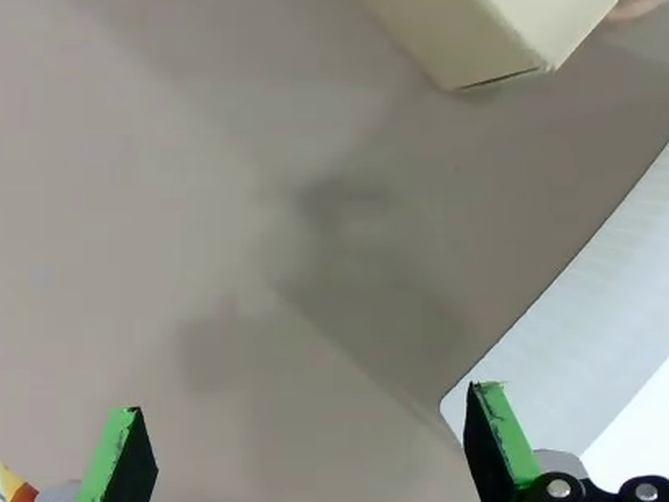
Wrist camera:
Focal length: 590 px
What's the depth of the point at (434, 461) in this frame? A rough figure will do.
377 mm
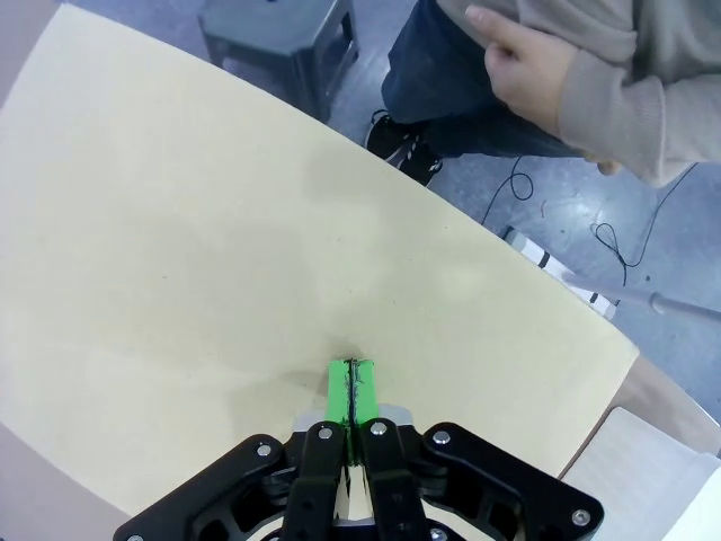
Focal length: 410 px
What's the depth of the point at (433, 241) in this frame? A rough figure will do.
161 mm
